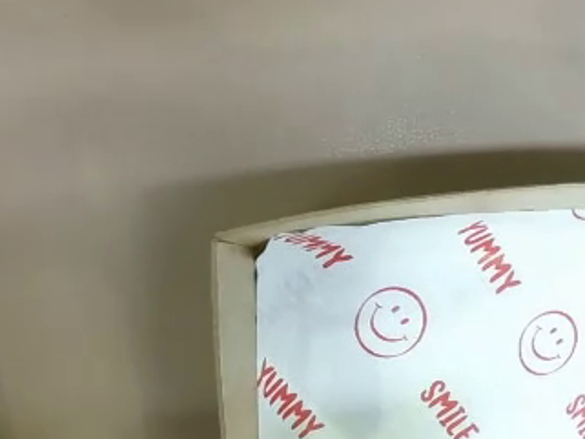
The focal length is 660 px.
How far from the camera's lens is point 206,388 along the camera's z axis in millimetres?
157

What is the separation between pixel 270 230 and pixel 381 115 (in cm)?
3.9

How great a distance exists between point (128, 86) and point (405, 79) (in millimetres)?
64

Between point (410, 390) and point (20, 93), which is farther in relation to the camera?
point (410, 390)

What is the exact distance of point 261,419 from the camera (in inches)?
6.22

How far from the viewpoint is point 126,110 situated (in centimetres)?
14.5

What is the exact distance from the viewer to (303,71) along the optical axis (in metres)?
0.150

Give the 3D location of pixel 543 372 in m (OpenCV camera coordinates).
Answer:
(0.070, 0.041, 0.170)

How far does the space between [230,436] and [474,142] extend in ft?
0.299

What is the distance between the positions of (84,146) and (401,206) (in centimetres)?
7.2

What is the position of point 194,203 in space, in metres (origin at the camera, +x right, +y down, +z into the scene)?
(-0.022, -0.004, 0.150)

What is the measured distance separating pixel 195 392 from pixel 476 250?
78 millimetres

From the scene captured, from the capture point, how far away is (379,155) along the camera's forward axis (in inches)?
6.12

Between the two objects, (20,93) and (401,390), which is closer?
(20,93)

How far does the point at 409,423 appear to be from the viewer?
0.546 feet

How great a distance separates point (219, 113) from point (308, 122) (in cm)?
2.1

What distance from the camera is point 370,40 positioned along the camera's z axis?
15.1cm

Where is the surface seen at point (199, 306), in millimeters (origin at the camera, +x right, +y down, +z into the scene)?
(-22, 21, 154)

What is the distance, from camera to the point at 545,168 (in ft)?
0.533

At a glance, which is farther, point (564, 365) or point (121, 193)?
point (564, 365)

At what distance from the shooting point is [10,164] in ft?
0.468
